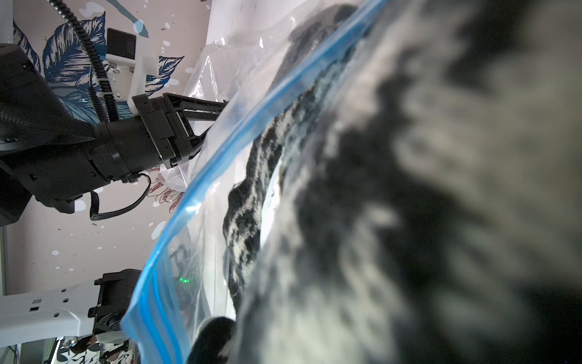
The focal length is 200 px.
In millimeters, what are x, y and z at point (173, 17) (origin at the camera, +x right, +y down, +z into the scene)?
(-293, -381, 510)

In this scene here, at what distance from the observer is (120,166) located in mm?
188

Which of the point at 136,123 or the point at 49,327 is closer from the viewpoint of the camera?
the point at 136,123

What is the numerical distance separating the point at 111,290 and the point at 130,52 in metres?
0.338

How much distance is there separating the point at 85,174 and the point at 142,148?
47 millimetres

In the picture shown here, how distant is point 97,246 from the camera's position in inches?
22.87

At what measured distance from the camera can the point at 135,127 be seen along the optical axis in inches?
7.39

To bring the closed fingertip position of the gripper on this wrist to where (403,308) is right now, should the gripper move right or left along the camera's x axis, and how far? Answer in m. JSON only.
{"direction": "right", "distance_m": 0.025}

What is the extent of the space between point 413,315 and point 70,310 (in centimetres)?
43.8

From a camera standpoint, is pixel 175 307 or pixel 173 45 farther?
pixel 173 45

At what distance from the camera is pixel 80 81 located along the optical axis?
1.508ft

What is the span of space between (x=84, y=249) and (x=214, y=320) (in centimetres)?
75.7

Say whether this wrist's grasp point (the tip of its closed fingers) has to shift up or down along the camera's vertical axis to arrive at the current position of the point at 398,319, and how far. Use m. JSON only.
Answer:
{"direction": "up", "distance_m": 0.021}

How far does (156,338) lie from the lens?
0.178m

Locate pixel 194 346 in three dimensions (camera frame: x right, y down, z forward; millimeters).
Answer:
(-29, 47, 62)

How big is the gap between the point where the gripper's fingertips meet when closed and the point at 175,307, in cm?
17.8

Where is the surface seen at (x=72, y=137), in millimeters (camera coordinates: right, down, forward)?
(-177, -32, 165)

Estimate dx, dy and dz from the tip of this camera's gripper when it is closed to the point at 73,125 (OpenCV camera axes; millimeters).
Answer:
(-177, -92, 70)

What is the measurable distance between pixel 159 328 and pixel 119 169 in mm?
140

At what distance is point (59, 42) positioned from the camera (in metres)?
0.427

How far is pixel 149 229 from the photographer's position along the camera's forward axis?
64.0 centimetres

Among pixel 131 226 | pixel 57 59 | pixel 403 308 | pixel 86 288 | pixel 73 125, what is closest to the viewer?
pixel 403 308

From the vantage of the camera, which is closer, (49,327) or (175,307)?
(175,307)

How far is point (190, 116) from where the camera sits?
0.699ft

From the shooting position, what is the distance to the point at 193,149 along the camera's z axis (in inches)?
7.94

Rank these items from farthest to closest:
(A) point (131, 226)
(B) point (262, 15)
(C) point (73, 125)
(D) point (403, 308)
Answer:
(A) point (131, 226) → (B) point (262, 15) → (C) point (73, 125) → (D) point (403, 308)

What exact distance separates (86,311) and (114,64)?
32.1 cm
